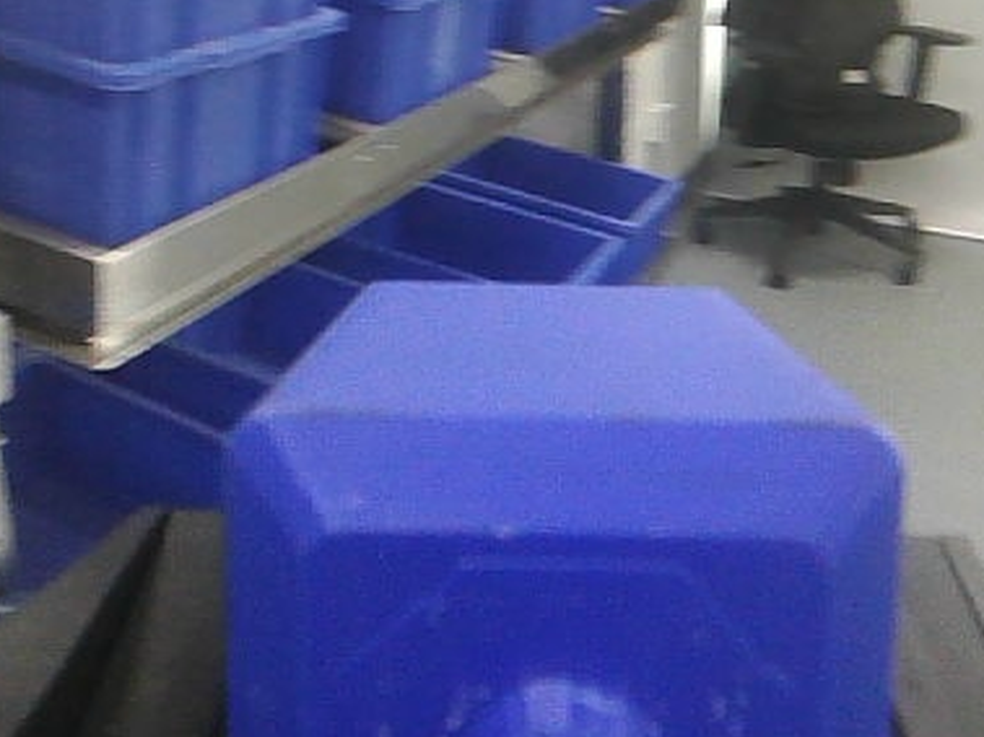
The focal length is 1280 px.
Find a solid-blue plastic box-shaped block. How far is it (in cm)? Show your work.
Pixel: (567, 496)
Edge pixels: (227, 647), (894, 647)
Span in the image = 894 - 227 = 667 px
Real span ~ 4.4 cm
Distance = focal length * real span / span in the image = 1280 * 4.4 / 667 = 8.4 cm
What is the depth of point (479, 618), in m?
0.077
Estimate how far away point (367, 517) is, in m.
0.076
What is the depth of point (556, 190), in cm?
257.4
